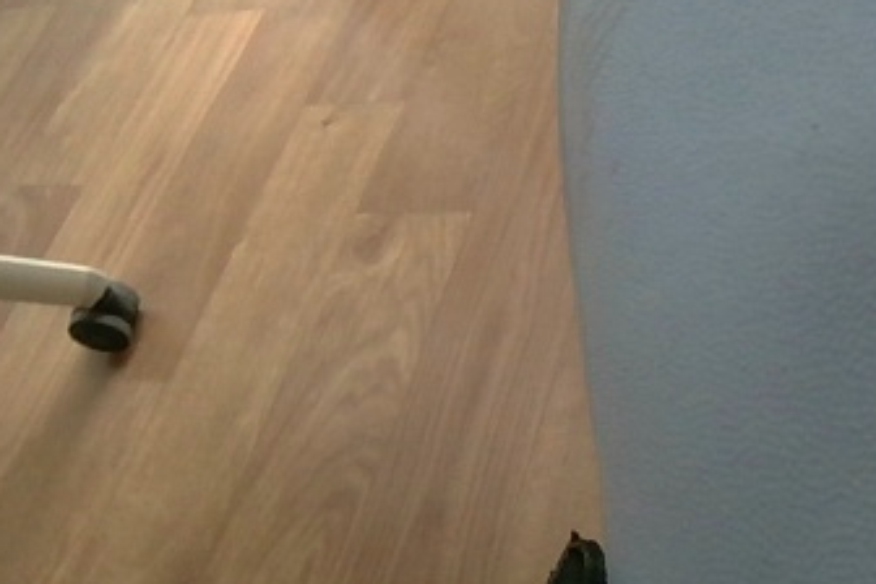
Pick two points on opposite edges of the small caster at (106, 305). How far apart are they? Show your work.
Physical size ≈ 5.7 cm
Edges: (98, 350), (111, 281)
Size in pixels = √((111 − 98)² + (350 − 281)²) = 70 px
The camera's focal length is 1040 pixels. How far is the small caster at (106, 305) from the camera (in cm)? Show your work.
Depth = focal length × physical size ÷ size in pixels = 1040 × 5.7 ÷ 70 = 84.7 cm
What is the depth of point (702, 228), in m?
0.07
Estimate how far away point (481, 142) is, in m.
0.81
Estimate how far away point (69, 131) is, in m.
1.04
